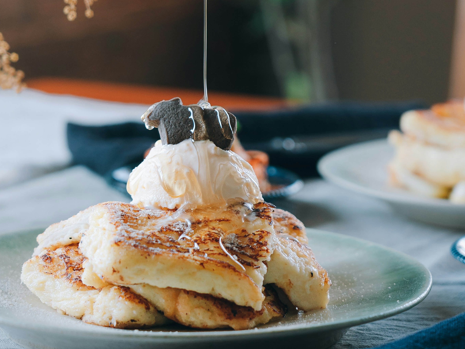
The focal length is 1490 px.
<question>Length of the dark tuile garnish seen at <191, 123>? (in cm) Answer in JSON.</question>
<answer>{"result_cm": 4.9}</answer>
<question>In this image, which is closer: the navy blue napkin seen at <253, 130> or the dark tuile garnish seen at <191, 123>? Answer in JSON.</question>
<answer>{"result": "dark tuile garnish"}</answer>
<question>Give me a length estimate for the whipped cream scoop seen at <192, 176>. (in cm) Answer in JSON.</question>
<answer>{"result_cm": 6.4}</answer>
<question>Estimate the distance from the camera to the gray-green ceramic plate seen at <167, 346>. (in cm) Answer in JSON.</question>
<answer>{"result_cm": 68.5}</answer>
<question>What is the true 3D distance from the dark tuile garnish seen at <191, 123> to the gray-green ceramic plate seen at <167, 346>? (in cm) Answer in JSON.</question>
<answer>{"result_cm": 13.1}</answer>
